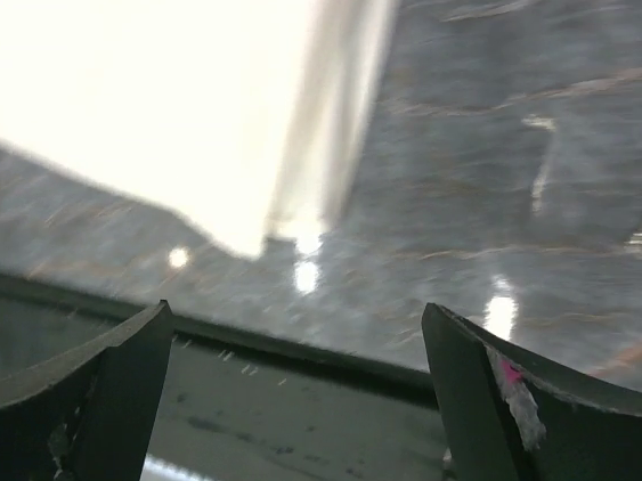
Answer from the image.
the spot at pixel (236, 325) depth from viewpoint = 11.0 inches
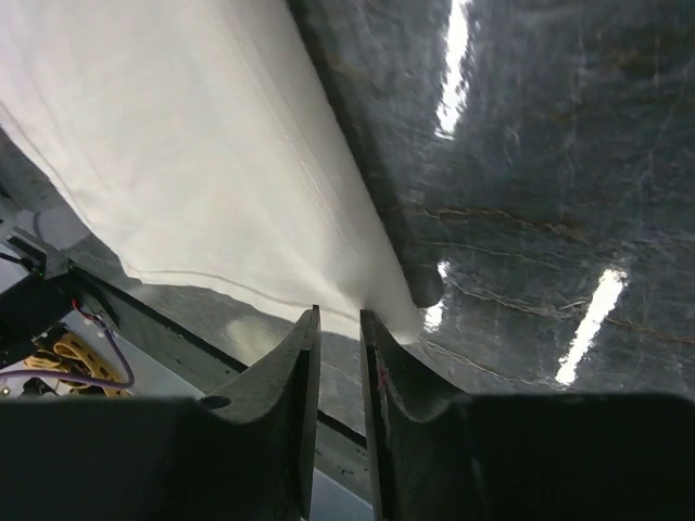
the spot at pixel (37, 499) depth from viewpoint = 1.2 inches
